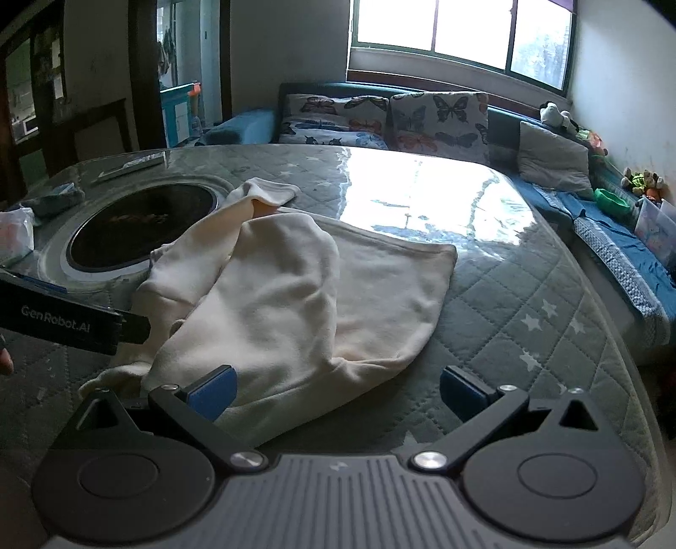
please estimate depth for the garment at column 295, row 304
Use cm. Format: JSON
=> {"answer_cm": 21.5}
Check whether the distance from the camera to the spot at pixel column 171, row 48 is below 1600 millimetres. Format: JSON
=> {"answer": false}
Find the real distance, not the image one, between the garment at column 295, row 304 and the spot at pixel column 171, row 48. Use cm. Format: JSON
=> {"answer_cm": 431.6}
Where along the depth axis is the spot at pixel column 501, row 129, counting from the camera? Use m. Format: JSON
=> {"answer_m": 1.630}
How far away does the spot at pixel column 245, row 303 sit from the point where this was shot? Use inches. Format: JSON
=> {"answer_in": 8.3}
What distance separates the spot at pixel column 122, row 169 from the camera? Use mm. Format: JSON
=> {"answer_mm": 504}
